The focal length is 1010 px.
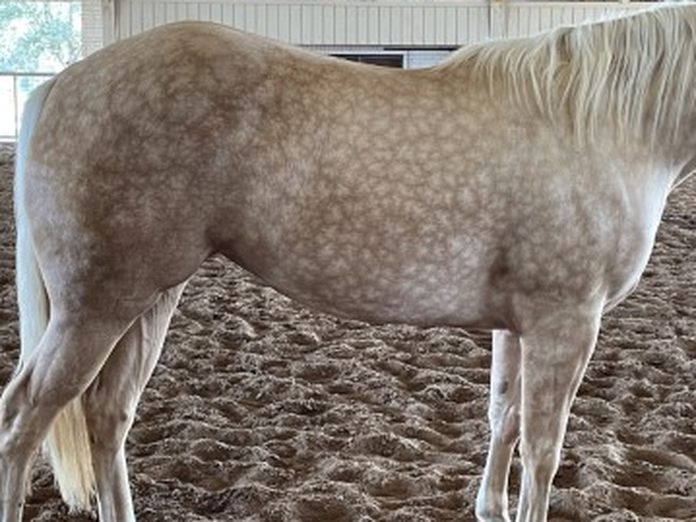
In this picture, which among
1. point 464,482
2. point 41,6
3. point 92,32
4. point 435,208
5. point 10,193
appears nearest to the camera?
point 435,208

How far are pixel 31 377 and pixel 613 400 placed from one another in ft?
8.28

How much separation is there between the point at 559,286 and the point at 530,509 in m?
0.59

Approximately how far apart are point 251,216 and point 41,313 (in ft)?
1.94

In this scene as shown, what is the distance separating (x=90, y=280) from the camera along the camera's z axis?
2317 mm

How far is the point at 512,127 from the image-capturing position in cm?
240

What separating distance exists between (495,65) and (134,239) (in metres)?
0.97

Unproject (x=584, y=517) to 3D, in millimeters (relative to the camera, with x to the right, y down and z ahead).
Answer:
(709, 768, 2990)

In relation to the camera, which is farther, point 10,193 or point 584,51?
point 10,193

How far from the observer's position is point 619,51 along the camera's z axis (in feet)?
8.16

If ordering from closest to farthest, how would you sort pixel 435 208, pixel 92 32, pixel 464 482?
1. pixel 435 208
2. pixel 464 482
3. pixel 92 32

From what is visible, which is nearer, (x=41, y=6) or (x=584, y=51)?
(x=584, y=51)

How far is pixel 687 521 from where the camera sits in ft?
9.55

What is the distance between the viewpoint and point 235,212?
2.35 meters

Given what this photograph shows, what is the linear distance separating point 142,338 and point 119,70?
0.69 metres

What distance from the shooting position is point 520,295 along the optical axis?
2389mm

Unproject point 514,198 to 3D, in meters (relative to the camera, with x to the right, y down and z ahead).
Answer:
(0.39, -0.15, 2.35)

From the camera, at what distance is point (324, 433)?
12.2 feet

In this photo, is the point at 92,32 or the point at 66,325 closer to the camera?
the point at 66,325

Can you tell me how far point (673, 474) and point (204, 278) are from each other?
3916 mm

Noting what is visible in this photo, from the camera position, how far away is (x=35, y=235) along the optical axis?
238cm

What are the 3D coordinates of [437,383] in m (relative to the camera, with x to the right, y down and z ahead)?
(0.38, 0.52, 4.32)

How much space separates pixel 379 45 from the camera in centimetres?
1686
